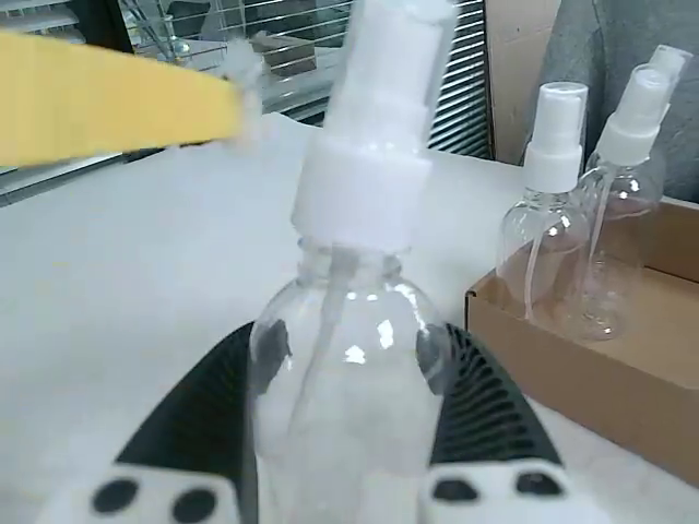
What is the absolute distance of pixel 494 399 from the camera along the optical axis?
0.098m

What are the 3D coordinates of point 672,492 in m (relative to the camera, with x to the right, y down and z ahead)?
(0.134, 0.099, 0.211)

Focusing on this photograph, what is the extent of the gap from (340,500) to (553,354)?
0.154 meters

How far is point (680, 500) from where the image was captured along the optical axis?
0.208 meters

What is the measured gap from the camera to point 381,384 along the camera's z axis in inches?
4.04

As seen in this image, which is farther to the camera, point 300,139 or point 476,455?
point 300,139

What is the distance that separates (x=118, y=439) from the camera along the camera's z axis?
25.6cm

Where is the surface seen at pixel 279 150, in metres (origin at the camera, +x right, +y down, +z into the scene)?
(-0.100, -0.141, 0.617)

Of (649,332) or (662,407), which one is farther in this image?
(649,332)

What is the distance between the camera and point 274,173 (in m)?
0.553

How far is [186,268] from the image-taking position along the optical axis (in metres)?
0.395

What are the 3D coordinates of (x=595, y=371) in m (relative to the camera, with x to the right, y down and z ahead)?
(0.105, 0.048, 0.220)

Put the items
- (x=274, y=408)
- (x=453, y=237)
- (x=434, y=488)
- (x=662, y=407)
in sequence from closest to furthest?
(x=434, y=488), (x=274, y=408), (x=662, y=407), (x=453, y=237)

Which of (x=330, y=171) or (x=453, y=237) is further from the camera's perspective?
(x=453, y=237)

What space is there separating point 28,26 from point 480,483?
70.4 centimetres

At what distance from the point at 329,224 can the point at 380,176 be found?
13 mm

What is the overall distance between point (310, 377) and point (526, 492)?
1.82 inches

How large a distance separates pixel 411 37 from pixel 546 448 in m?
0.075

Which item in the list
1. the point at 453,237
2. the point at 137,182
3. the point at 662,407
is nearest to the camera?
the point at 662,407

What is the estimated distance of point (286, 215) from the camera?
46.2 centimetres

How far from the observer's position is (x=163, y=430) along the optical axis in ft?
0.286

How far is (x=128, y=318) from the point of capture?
344mm

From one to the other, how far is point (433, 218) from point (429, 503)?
37.1 cm
